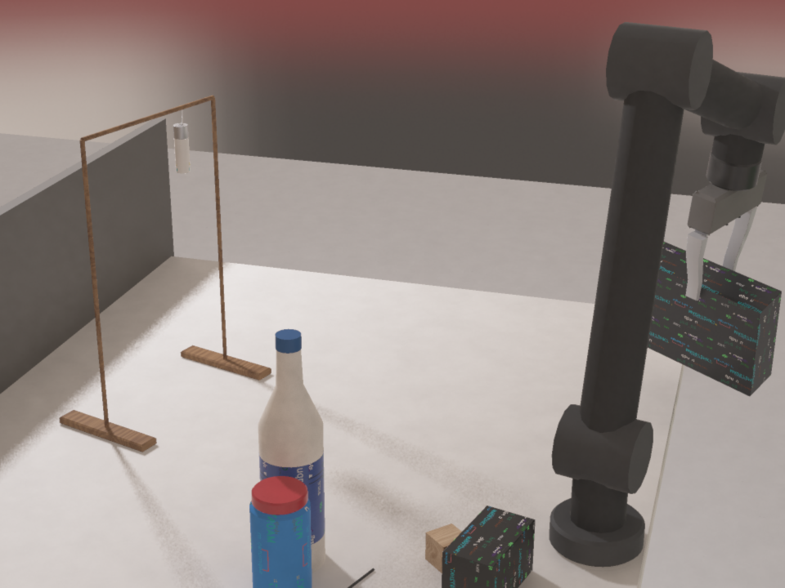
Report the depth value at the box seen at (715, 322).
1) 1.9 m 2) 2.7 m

1

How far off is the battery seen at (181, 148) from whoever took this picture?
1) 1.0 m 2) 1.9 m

2

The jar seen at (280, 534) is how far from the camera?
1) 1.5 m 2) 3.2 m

1

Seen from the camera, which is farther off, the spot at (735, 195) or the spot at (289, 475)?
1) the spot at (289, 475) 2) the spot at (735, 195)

2

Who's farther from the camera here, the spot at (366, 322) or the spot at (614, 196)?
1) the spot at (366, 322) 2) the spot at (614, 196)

1

